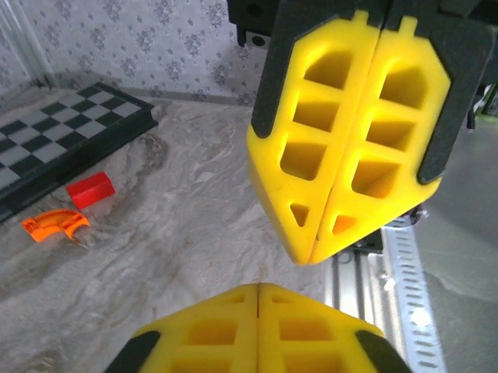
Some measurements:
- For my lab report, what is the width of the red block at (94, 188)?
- The red block at (94, 188): about 3.8 cm.
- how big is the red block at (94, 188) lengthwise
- 5.9 cm end to end.
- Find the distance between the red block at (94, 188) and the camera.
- Roughly 46.3 cm.
